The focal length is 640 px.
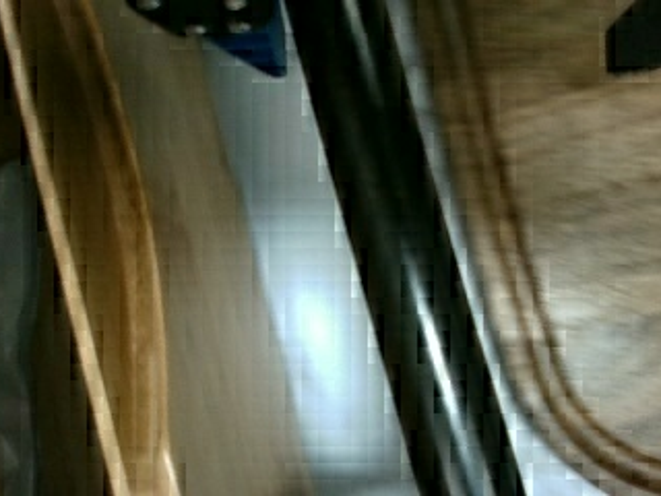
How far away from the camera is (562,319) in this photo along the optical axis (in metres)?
0.198

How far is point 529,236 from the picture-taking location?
201mm

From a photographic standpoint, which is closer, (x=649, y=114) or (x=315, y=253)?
(x=649, y=114)

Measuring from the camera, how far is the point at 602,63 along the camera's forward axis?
19.8 cm

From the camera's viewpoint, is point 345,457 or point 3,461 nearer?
point 3,461

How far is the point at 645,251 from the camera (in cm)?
19.5

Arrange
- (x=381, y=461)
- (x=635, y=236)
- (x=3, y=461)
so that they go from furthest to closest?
(x=381, y=461), (x=635, y=236), (x=3, y=461)

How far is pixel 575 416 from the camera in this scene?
0.647 ft

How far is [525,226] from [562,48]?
0.057m

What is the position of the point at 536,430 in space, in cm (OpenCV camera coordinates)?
(6.7, 6.0, 21.2)

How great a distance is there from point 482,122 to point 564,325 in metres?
0.068

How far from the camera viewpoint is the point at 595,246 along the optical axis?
0.198 meters

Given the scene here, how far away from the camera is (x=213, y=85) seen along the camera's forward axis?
0.229 m

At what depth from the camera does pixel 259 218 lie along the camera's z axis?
0.751 feet

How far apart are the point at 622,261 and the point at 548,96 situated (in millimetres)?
56

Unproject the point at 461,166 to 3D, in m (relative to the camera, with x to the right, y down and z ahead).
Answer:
(0.042, -0.026, 0.204)

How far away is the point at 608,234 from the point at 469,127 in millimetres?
54

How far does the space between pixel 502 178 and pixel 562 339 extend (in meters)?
0.053

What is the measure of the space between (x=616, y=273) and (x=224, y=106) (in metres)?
0.143

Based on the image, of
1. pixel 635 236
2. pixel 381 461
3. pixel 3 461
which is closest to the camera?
pixel 3 461

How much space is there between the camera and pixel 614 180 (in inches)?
7.76

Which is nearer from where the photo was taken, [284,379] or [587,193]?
[587,193]

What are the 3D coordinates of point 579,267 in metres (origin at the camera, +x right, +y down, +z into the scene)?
(0.077, 0.006, 0.198)
